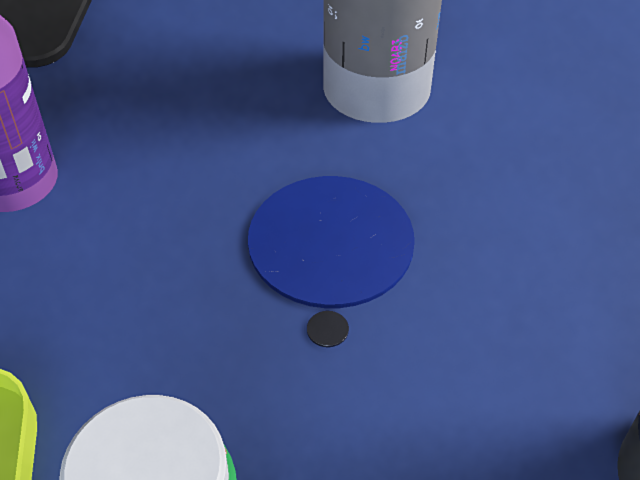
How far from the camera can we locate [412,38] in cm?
58.4

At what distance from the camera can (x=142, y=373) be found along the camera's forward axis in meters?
0.51

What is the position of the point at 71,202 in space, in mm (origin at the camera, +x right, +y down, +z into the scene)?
(-157, -24, 587)

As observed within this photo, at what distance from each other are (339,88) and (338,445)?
253 millimetres

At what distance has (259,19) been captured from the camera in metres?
0.70

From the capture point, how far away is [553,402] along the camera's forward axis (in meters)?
0.50

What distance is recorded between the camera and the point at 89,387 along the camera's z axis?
50.2 centimetres

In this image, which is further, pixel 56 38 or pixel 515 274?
pixel 56 38

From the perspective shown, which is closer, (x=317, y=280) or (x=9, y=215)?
(x=317, y=280)

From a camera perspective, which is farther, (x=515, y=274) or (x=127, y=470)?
(x=515, y=274)

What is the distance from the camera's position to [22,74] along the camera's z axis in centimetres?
53.0

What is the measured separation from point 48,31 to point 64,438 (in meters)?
0.33

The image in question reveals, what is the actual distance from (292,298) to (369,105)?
0.519ft

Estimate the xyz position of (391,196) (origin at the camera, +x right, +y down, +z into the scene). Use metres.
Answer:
(0.045, -0.027, 0.585)

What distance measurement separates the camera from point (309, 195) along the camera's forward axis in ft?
1.92

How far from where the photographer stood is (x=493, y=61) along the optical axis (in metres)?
0.67

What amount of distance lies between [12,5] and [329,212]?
31.1 centimetres
